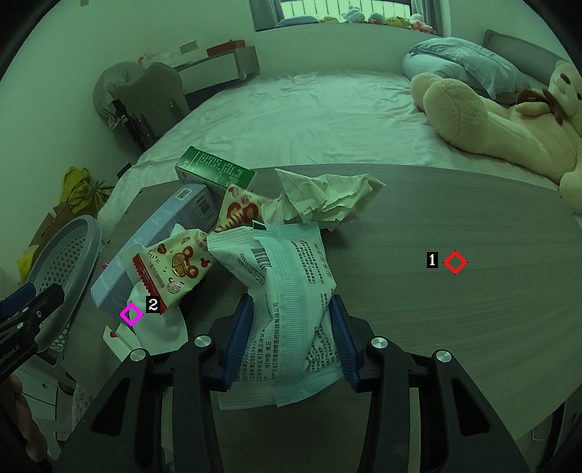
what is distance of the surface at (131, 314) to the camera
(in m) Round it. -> 0.12
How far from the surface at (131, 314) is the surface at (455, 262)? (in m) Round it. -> 0.26
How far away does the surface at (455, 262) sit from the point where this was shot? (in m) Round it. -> 0.15
